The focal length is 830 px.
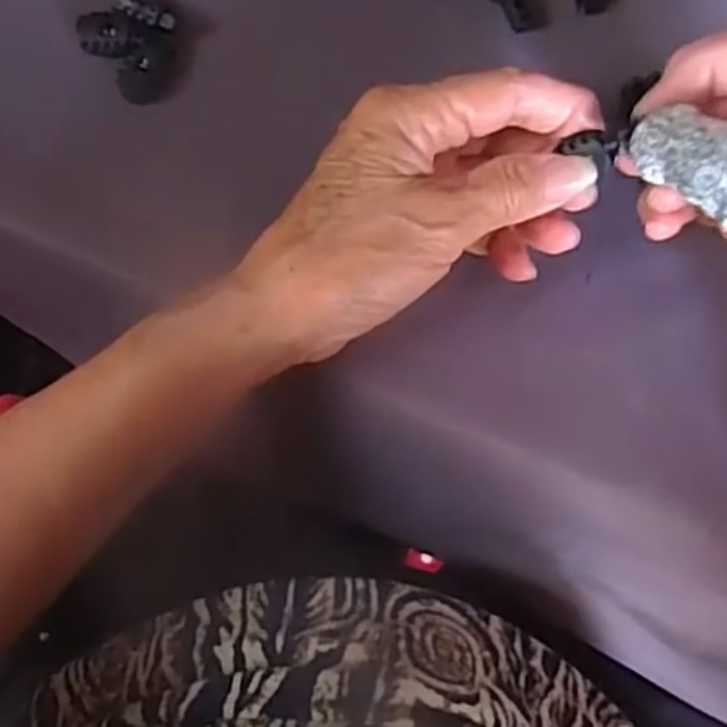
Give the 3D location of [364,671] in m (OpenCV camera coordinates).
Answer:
(-0.002, 0.114, 0.305)

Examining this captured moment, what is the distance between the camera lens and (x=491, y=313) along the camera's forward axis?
33.2 centimetres

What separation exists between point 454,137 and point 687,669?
267 mm

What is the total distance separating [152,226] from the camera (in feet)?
1.202

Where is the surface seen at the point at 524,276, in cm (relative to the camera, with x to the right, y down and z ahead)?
(5.6, -3.1, 31.7)

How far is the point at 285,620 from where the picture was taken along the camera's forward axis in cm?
33.6

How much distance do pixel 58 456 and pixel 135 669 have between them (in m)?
0.119

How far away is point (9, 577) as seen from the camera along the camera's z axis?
0.264 metres

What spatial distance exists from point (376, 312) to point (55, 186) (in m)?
0.160

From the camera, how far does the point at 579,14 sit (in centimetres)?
35.7

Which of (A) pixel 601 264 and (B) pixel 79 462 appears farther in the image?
(A) pixel 601 264

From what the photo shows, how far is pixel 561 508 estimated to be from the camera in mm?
356

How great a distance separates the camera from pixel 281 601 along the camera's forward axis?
0.347 m

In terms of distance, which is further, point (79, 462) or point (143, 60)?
point (143, 60)

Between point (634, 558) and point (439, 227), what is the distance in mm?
180

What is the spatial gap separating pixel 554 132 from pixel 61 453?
7.81 inches

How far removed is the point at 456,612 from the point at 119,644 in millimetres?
143

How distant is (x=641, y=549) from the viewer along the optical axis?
14.12 inches

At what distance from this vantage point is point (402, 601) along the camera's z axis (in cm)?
34.8

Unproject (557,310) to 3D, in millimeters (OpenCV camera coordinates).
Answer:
(72, -19, 336)
